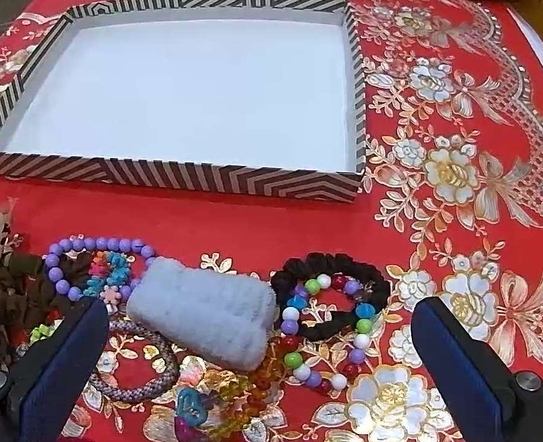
> The pale blue scrunchie at (204, 321) — depth?
1: 37.8cm
2: 18.9cm
3: 150.6cm
4: 75.4cm
2: 18.9cm
> The shallow striped tray at (165, 178) — depth?
1: 63.6cm
2: 40.2cm
3: 25.4cm
3: 25.4cm
> The black scrunchie at (333, 293) — depth?
1: 23.4cm
2: 49.6cm
1: 23.4cm
